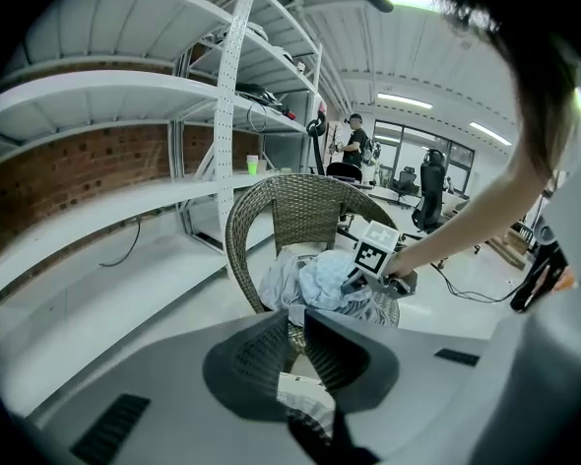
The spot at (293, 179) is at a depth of 20.6 in.
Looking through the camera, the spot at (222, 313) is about 27.3 in away.
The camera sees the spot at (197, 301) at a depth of 28.6 in.
